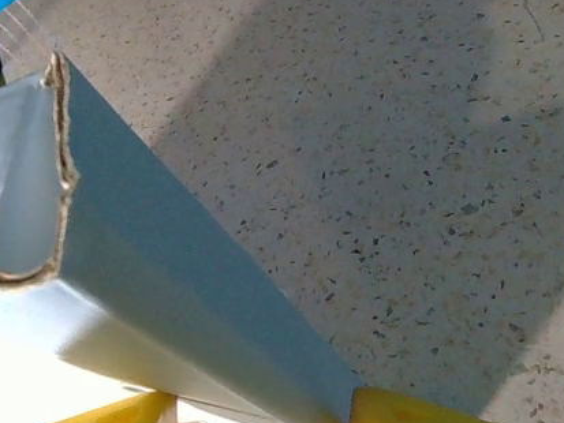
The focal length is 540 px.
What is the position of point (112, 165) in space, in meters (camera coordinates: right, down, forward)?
(-0.021, -0.006, 0.066)

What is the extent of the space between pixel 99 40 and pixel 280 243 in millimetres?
257

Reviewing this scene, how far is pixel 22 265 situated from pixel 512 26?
21.6 centimetres

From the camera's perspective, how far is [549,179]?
0.567 feet

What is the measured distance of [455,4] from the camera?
0.781 ft

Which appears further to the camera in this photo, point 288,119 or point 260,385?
point 288,119

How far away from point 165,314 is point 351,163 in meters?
0.154

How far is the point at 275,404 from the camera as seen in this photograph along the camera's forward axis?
0.289ft

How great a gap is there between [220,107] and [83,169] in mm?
215

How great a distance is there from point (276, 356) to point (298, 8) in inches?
9.46

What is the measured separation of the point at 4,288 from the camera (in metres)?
0.054

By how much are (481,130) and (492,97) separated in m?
0.015

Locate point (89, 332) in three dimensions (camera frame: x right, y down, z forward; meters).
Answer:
(-0.023, 0.015, 0.063)

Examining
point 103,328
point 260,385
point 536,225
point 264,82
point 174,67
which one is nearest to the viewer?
point 103,328

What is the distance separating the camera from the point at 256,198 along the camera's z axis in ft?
0.731

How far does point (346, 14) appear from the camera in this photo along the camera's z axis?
268 mm

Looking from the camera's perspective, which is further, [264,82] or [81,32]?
[81,32]

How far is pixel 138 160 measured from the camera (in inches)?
2.86

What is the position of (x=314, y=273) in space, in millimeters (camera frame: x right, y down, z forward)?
(11, 22, 190)

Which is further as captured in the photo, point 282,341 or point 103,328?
point 282,341

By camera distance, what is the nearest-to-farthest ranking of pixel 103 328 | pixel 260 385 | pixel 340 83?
1. pixel 103 328
2. pixel 260 385
3. pixel 340 83

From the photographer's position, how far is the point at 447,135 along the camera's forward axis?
200mm

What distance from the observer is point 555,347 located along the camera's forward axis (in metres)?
0.145
